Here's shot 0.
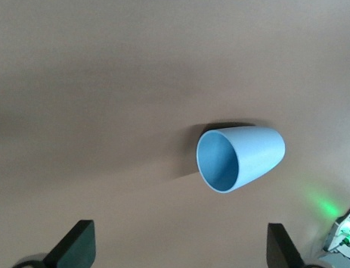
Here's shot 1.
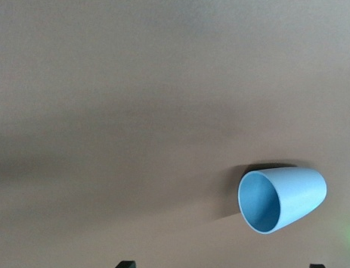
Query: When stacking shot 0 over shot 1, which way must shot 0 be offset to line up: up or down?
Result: Down.
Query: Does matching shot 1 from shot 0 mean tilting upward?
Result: Yes.
